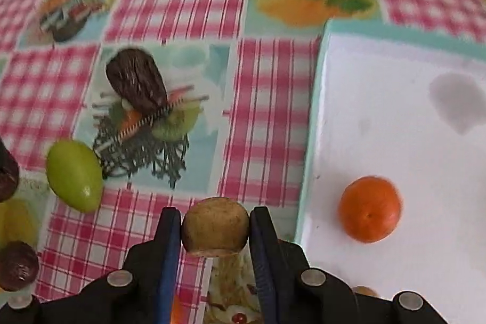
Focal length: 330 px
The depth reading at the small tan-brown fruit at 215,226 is 0.111 m.
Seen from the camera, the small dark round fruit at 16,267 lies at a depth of 0.177 m.
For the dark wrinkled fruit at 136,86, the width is 0.035 m.
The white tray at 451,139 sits 0.176 m from the camera.
